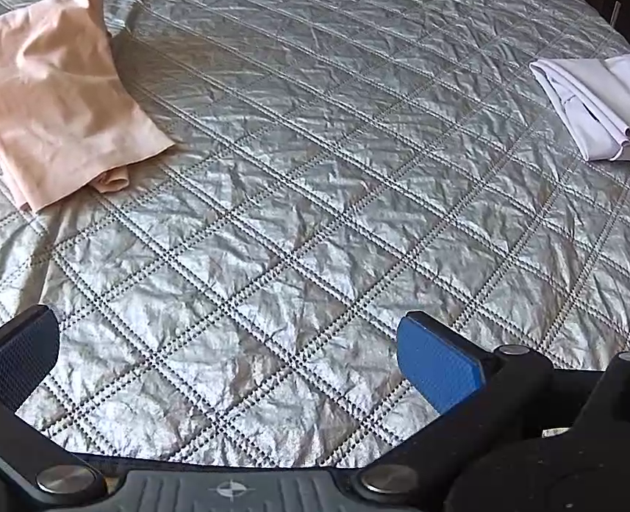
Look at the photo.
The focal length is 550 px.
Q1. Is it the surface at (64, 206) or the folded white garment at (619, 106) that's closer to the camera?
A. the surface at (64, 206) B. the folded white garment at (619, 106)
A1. A. the surface at (64, 206)

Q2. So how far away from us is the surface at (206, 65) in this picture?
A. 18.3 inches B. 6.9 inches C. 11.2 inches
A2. A. 18.3 inches

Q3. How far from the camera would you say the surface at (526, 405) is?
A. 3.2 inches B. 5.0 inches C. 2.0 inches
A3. A. 3.2 inches

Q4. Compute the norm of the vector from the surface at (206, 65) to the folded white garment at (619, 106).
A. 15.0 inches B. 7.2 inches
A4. A. 15.0 inches

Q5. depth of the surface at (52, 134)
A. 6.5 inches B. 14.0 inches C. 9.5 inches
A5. B. 14.0 inches

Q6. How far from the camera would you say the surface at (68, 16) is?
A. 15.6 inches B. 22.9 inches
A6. A. 15.6 inches

